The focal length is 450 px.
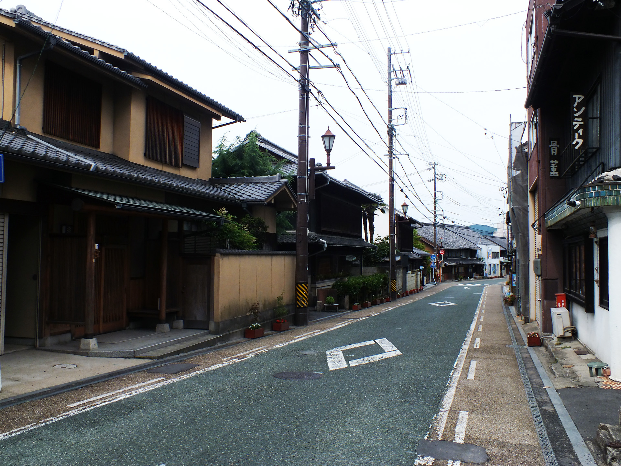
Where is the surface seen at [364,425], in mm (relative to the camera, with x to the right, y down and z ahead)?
(706, 2515, 5863)

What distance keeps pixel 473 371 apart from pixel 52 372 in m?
8.34

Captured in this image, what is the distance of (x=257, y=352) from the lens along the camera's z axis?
1109 cm

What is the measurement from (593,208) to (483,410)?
13.3 ft

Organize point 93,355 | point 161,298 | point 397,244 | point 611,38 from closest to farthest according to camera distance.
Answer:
point 611,38, point 93,355, point 161,298, point 397,244

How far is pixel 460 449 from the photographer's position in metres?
5.20

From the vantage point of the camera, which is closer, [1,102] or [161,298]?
[1,102]

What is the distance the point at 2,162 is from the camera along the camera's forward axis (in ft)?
22.7

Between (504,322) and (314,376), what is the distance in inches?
523

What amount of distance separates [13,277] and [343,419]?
28.5 feet

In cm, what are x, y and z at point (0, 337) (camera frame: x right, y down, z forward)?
(-652, 220, 941)

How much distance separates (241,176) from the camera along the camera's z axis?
834 inches

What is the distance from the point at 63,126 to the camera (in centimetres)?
1166

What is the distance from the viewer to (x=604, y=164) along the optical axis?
902 centimetres

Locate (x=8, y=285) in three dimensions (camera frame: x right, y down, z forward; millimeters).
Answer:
(-7060, 1228, 10453)

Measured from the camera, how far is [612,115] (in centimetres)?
844

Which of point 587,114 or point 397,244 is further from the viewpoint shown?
point 397,244

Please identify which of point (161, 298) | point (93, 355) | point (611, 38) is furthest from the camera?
point (161, 298)

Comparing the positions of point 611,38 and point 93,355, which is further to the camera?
point 93,355

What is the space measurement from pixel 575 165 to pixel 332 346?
7990 millimetres

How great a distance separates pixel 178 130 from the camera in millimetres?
15961

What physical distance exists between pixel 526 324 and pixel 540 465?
1410 cm

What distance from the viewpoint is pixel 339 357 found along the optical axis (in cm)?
1038
